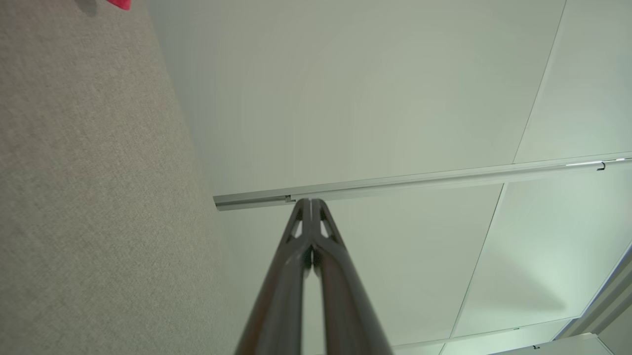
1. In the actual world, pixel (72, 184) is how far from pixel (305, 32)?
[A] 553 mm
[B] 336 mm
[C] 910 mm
[A]
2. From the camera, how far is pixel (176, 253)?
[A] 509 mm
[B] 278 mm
[B]
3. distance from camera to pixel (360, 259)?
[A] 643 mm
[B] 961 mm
[B]
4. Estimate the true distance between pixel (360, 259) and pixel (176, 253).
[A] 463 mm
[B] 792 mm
[B]
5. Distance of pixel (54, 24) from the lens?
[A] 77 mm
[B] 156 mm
[B]
